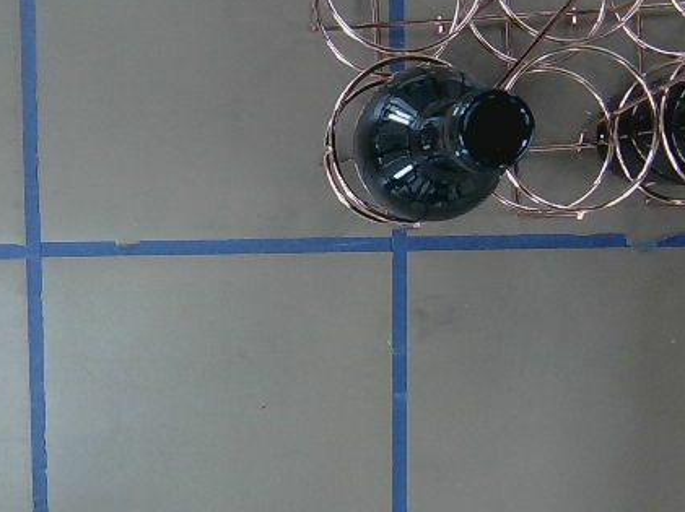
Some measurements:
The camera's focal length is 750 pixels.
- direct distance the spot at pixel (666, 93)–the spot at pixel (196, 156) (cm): 28.2
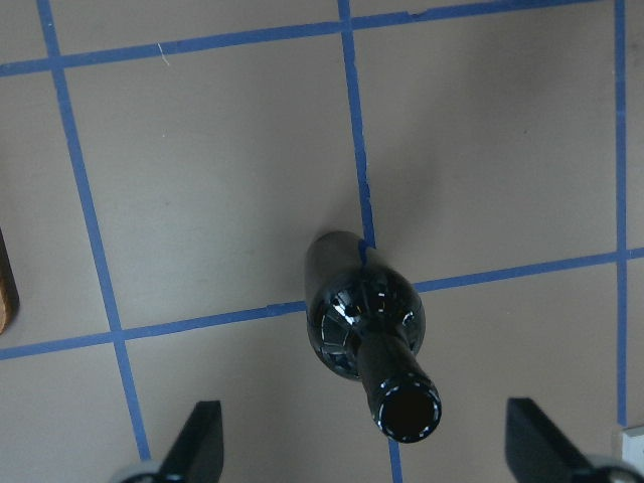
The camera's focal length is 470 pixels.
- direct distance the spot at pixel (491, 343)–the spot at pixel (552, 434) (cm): 35.6
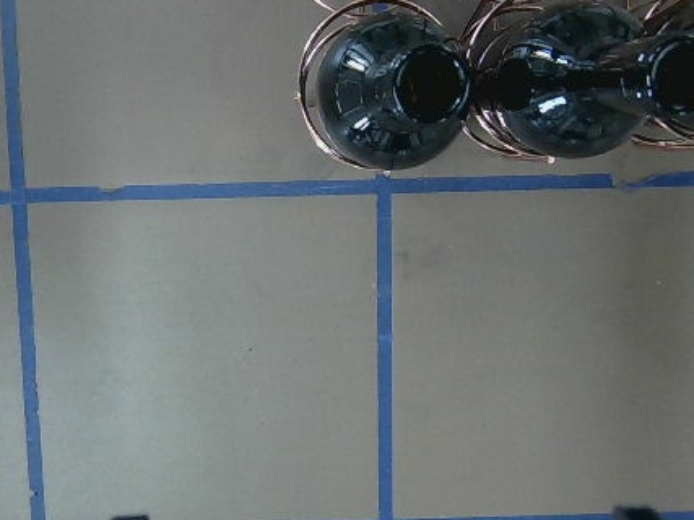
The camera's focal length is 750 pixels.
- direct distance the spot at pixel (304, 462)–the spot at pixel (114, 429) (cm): 13.4
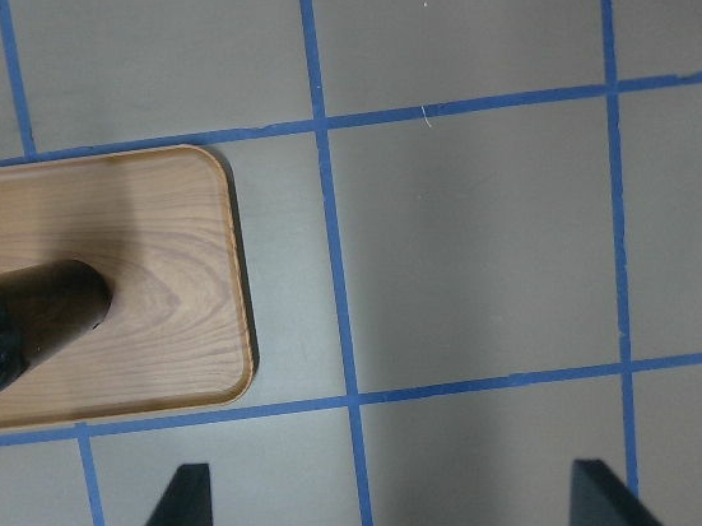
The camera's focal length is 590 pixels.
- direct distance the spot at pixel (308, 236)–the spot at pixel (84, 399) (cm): 24.5
